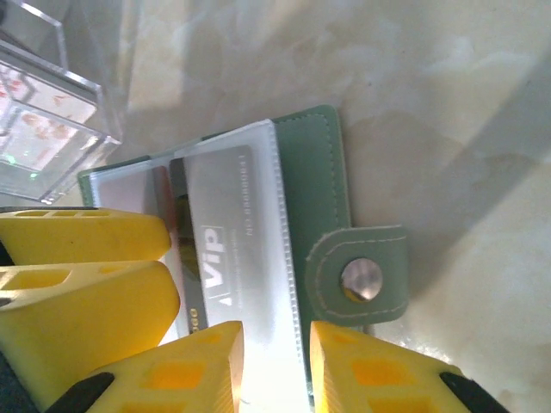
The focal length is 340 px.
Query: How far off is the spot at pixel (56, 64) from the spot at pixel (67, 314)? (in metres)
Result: about 0.157 m
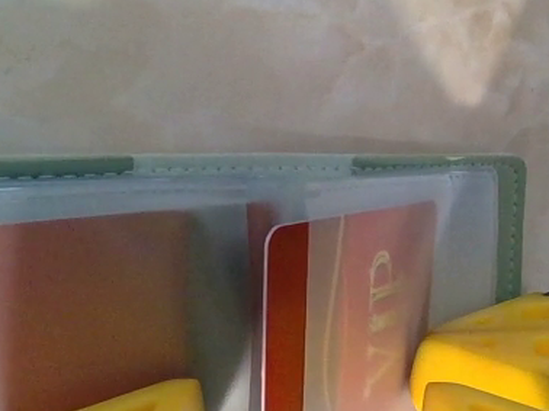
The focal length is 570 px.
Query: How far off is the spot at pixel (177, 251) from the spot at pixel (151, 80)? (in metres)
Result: about 0.028 m
